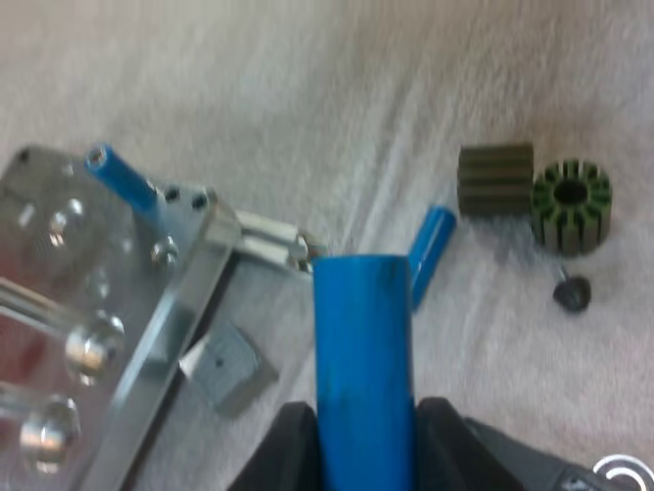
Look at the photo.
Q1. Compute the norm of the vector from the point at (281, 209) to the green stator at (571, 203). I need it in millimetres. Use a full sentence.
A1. The distance from the point at (281, 209) to the green stator at (571, 203) is 193 mm.

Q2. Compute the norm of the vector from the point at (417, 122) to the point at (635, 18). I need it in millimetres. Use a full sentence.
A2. The distance from the point at (417, 122) to the point at (635, 18) is 151 mm.

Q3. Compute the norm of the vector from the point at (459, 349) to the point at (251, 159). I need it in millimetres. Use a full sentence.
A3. The distance from the point at (459, 349) to the point at (251, 159) is 210 mm.

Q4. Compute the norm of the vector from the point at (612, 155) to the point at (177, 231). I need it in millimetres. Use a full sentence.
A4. The distance from the point at (612, 155) to the point at (177, 231) is 264 mm.

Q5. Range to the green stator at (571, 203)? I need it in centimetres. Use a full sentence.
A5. From the lens, the green stator at (571, 203) is about 33.2 cm away.

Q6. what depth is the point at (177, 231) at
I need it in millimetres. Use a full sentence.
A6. The range from the camera to the point at (177, 231) is 380 mm.

